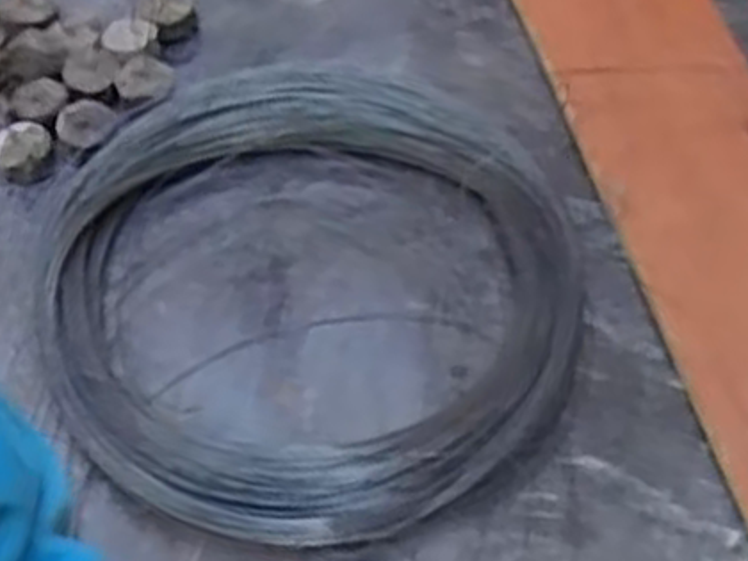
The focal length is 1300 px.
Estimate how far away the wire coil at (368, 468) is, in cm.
72.1
